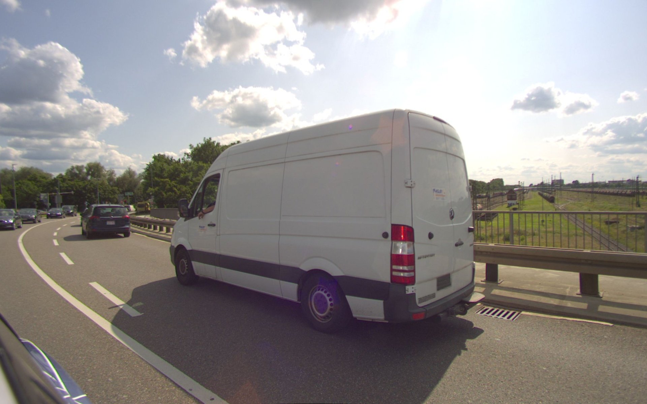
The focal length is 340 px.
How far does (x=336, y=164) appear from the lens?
3899 mm

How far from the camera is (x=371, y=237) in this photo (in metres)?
3.44

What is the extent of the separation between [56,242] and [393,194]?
1728 centimetres

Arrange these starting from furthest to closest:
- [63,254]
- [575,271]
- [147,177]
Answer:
[147,177] → [63,254] → [575,271]

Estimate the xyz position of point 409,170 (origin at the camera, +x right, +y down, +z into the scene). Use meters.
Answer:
(0.89, -0.28, 3.27)

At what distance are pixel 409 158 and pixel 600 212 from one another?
6032 mm

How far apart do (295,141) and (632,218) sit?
6.83m

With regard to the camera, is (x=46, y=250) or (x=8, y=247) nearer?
(x=46, y=250)

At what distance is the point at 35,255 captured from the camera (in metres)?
10.9

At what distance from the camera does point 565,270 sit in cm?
487

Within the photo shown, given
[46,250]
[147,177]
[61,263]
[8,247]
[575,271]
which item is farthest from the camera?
[147,177]

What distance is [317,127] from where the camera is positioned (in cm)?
423

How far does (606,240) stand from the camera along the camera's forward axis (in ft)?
22.5

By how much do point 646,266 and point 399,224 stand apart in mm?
3643

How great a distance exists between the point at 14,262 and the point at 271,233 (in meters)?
9.54

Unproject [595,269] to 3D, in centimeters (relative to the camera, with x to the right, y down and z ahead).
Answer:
(377, 91, 458)

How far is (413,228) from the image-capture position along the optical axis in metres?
3.15

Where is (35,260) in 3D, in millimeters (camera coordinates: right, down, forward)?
(-8379, 1714, 9952)

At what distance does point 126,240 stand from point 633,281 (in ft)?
59.0

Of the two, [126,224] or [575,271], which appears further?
[126,224]

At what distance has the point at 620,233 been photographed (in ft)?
21.8

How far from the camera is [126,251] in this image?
11941mm

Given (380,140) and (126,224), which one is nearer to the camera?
(380,140)
